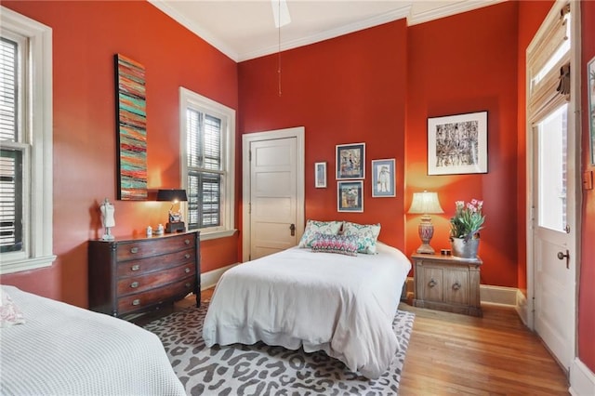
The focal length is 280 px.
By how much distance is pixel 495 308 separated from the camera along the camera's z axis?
3.23 metres

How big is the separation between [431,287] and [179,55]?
165 inches

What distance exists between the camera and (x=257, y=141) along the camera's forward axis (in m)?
4.46

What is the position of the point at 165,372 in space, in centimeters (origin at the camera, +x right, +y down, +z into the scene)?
(-51, 68, 109)

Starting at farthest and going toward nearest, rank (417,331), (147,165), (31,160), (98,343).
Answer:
(147,165) > (417,331) > (31,160) > (98,343)

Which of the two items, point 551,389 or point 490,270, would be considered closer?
point 551,389

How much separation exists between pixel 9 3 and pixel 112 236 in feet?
6.52

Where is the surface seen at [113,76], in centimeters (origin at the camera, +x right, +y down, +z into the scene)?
(-186, -123, 284)

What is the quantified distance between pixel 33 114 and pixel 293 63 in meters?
3.13

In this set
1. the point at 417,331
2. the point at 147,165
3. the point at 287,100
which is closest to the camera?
the point at 417,331

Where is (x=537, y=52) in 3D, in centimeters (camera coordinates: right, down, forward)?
(220, -133, 257)

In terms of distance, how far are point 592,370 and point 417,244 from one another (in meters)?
2.13

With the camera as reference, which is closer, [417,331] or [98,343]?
[98,343]

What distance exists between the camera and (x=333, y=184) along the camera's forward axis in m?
3.93

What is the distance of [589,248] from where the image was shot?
1.71 metres

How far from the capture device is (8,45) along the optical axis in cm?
221

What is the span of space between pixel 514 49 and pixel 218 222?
442 cm

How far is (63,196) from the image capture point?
2455 millimetres

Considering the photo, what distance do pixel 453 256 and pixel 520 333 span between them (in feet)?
2.94

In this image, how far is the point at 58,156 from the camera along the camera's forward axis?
7.93 ft

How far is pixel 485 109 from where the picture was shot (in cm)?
339

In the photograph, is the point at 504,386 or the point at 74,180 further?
the point at 74,180

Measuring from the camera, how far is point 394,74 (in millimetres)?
3572
